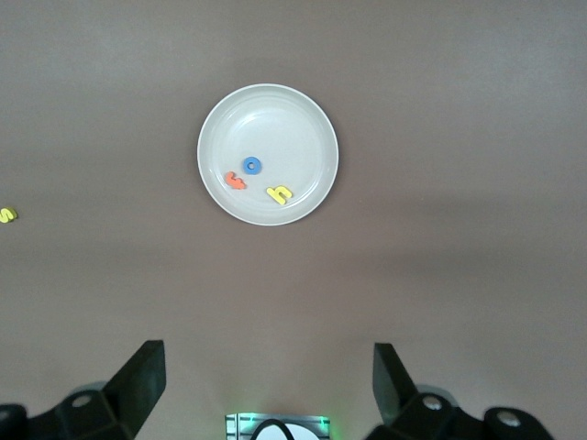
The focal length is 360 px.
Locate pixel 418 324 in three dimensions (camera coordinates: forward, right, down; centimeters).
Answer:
(59.7, 20.7, 17.3)

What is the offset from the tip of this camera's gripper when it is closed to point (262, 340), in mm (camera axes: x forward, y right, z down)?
(449, -46, 146)

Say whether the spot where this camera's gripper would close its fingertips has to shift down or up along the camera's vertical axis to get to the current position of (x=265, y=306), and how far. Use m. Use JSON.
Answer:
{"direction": "down", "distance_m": 0.082}

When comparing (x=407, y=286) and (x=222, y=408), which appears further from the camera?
(x=222, y=408)

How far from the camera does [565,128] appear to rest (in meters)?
0.504

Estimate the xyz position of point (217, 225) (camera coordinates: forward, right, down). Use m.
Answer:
(0.553, -0.121, 0.007)

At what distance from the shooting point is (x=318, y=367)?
0.626m

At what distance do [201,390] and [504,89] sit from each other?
27.45 inches

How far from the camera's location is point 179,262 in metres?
0.572

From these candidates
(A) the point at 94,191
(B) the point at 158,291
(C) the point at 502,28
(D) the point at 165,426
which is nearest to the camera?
(C) the point at 502,28

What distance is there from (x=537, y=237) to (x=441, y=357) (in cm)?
25.5

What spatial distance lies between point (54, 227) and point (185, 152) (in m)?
0.250

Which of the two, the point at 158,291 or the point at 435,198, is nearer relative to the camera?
the point at 435,198

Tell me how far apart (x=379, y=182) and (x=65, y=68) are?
473mm

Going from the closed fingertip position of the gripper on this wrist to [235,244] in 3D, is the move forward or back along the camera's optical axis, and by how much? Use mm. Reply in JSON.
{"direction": "forward", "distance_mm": 398}

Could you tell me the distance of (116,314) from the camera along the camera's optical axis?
0.603 m

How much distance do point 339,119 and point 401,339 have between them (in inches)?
15.02

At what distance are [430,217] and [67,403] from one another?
523 millimetres

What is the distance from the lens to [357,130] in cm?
50.8

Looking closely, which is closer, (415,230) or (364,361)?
(415,230)

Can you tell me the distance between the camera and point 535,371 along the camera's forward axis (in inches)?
24.36

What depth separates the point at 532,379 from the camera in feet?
2.046

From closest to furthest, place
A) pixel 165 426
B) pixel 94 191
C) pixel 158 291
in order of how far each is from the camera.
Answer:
pixel 94 191 < pixel 158 291 < pixel 165 426

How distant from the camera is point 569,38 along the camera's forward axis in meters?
0.471

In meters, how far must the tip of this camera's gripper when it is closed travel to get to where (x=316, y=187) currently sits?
0.374

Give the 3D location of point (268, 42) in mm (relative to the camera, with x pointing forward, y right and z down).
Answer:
(477, -37, -242)

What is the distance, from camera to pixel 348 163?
0.522 metres
